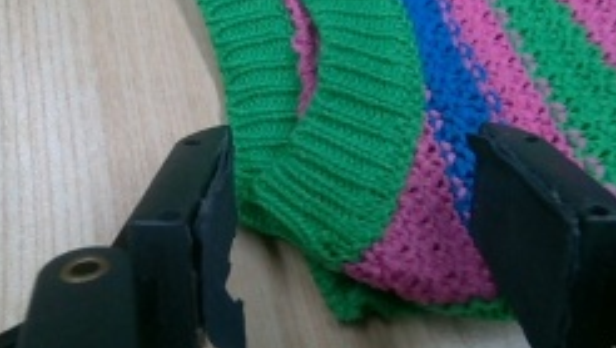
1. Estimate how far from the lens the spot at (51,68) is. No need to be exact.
Roughly 5 in.
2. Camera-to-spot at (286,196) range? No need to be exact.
Roughly 4 in.
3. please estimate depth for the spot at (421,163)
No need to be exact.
Roughly 4 in.
